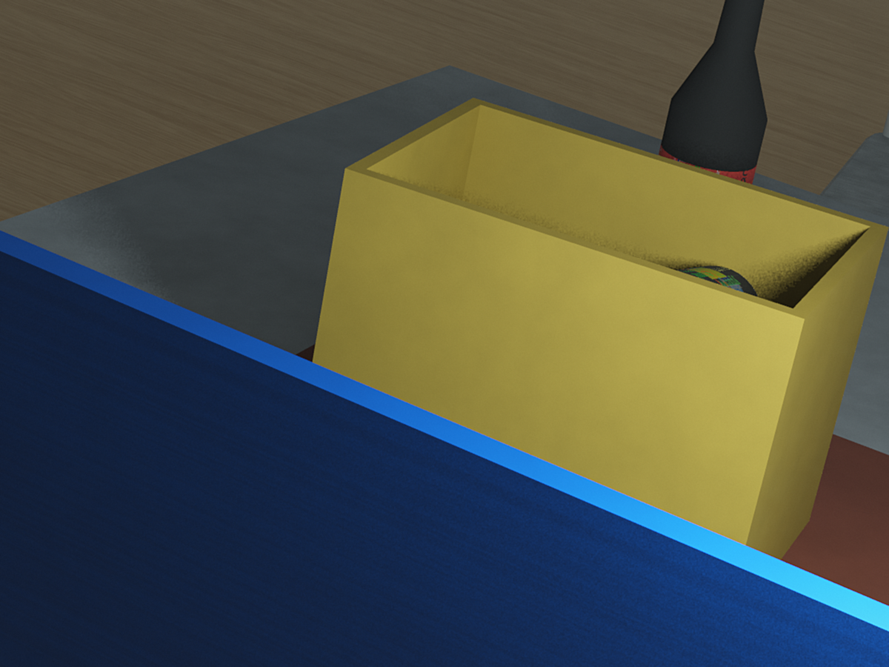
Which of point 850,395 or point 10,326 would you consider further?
point 850,395

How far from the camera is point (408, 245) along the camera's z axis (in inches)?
57.16

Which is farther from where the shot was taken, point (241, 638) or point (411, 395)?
point (411, 395)

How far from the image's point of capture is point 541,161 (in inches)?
63.32

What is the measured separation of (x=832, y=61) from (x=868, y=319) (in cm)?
326.5

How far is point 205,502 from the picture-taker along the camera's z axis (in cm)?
114.7

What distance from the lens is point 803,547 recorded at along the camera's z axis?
1.582 metres

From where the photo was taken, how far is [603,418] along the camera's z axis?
1.433 m

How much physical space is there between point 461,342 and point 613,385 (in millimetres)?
101

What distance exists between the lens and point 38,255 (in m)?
1.174

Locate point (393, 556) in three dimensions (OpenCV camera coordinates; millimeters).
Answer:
(-24, 104, 1097)

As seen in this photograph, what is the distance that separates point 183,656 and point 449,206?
371 mm

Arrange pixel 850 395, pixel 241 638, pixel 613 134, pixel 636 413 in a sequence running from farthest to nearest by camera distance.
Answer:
pixel 613 134, pixel 850 395, pixel 636 413, pixel 241 638

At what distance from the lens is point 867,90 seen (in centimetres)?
500.0

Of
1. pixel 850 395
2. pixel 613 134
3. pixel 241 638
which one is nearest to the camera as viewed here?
pixel 241 638

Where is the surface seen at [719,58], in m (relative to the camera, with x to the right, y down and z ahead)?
(0.209, -0.209, 1.784)

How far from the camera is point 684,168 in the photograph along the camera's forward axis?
1.567 meters

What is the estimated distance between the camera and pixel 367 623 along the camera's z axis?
1.116 meters

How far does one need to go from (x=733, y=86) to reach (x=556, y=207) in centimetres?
24.2

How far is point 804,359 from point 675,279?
3.65 inches

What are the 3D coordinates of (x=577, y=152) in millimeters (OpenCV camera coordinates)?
(90, -123, 1595)

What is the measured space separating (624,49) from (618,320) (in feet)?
11.837
